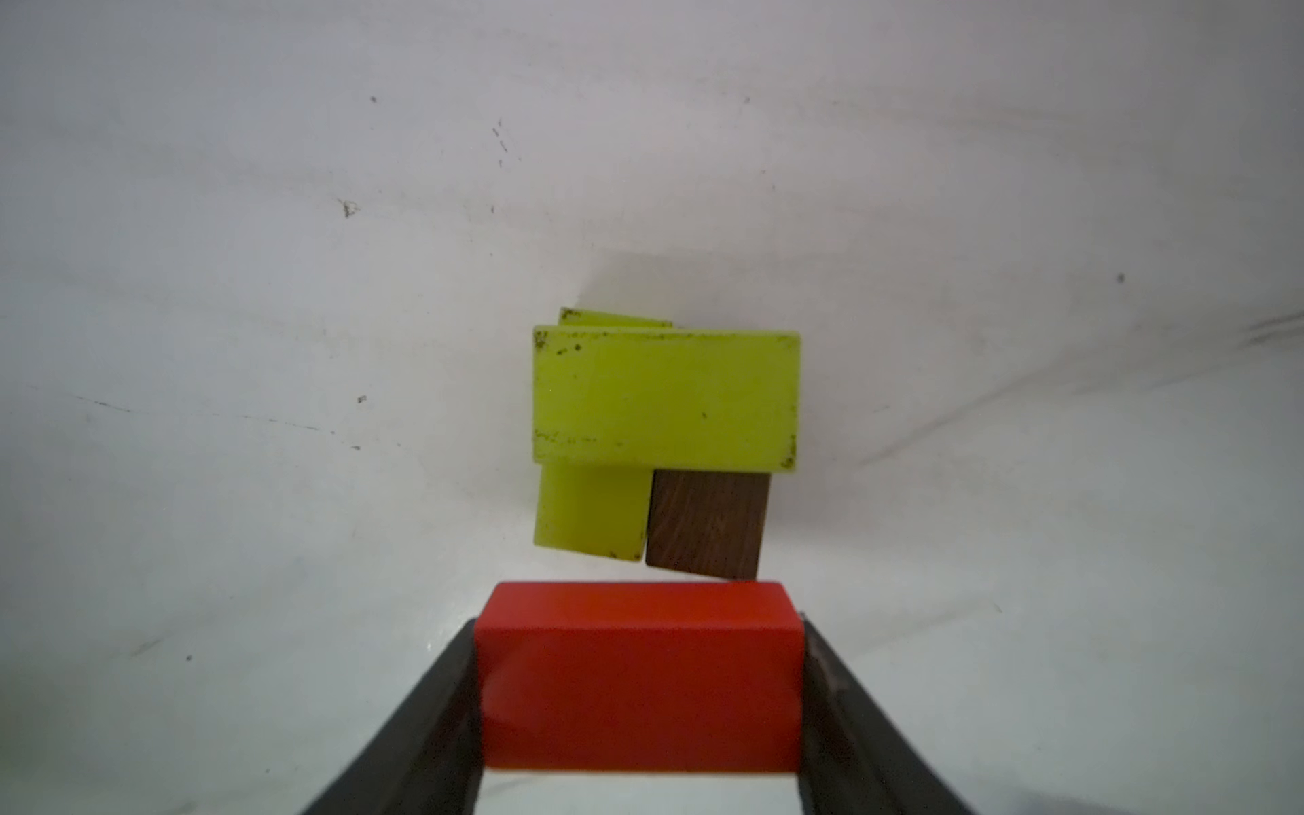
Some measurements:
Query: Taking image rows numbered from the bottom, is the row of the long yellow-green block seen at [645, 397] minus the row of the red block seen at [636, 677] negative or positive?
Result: positive
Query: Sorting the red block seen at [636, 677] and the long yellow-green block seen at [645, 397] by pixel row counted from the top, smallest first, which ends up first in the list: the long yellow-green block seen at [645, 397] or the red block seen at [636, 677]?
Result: the long yellow-green block
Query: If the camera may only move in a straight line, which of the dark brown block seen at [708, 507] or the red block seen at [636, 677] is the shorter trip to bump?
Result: the red block
